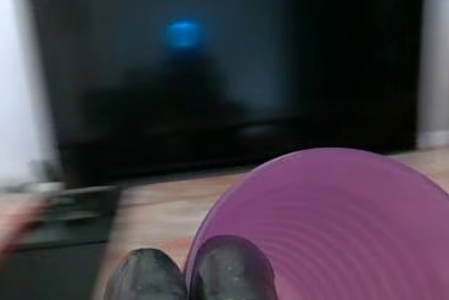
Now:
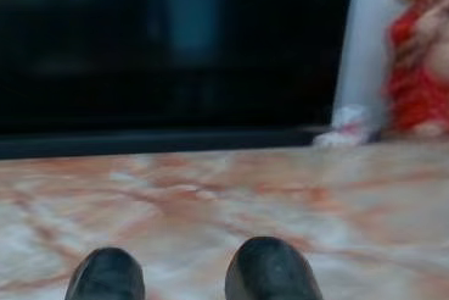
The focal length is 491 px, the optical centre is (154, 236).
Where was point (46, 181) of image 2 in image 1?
[207, 191]
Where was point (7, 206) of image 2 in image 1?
[187, 206]
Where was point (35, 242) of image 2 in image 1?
hidden
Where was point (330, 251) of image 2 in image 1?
hidden
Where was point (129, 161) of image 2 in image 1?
hidden
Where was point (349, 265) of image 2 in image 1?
out of view
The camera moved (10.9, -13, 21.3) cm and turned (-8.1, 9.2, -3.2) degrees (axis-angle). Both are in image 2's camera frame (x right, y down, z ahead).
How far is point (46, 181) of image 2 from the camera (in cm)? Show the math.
Match in image 1: (207, 191)
Lens distortion: small
Without the rotation = (207, 191) rotated by (8.1, -9.2, 3.2) degrees = (133, 121)
Disparity in x = 133 - 46 = 87 px
Pixels from centre = 133 - 154 = -21 px
Depth = (focal length × move right - pixels from centre × move ahead) / disparity = (491 × 10.9 - (-21) × 21.3) / 87 = (5351.9 - (-447.3)) / 87 = 5799.2 / 87 = 66.7 cm
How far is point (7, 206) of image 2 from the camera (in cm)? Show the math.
Match in image 1: (187, 206)
Lens distortion: small
Without the rotation = (187, 206) rotated by (8.1, -9.2, 3.2) degrees = (111, 135)
Disparity in x = 111 - 7 = 104 px
Pixels from centre = 111 - 154 = -43 px
Depth = (focal length × move right - pixels from centre × move ahead) / disparity = (491 × 10.9 - (-43) × 21.3) / 104 = (5351.9 - (-915.9)) / 104 = 6267.8 / 104 = 60.3 cm
